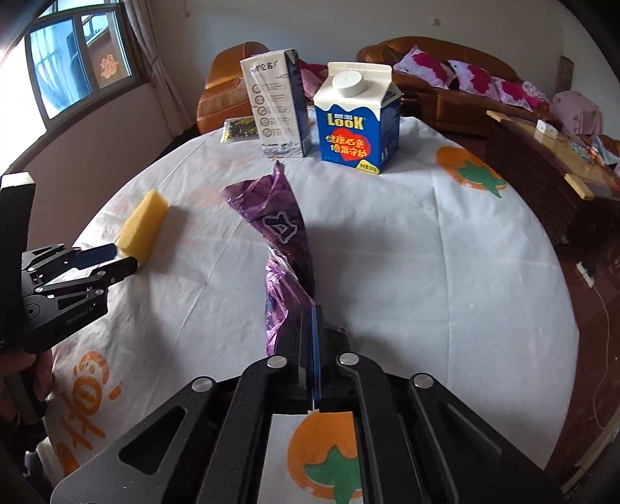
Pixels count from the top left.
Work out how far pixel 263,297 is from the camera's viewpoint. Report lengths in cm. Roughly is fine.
15 centimeters
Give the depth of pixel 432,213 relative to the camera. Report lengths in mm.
178 millimeters
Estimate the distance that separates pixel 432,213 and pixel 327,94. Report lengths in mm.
148 millimeters
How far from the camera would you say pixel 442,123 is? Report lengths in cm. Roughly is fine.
140 centimeters
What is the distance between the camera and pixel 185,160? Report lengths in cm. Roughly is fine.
31 centimeters
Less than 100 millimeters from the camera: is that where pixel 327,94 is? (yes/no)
no
